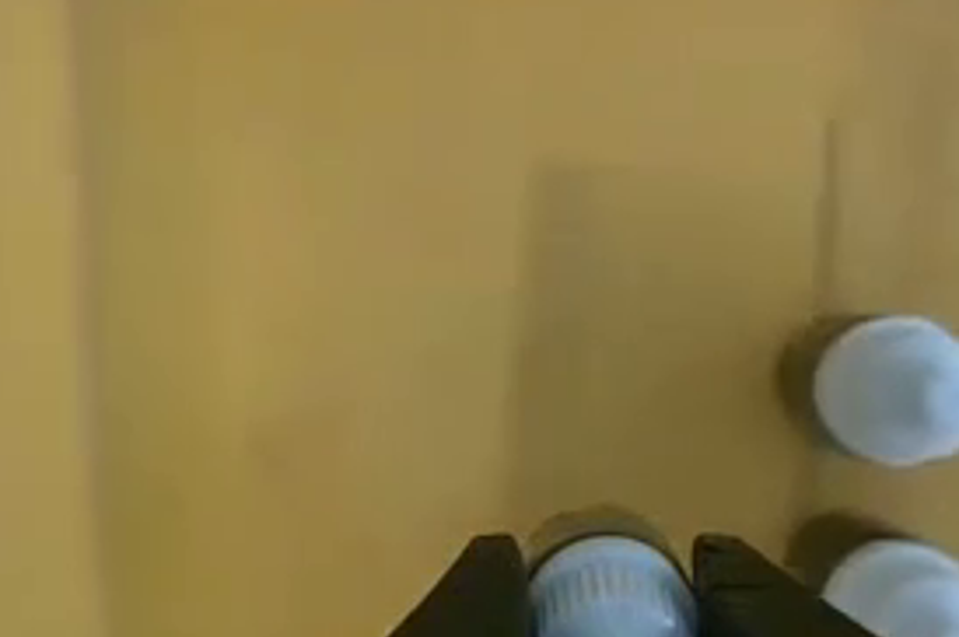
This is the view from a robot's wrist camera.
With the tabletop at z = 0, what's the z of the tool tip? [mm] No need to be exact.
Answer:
62 mm
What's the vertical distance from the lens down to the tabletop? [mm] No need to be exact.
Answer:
170 mm
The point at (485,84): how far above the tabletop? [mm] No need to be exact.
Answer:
0 mm
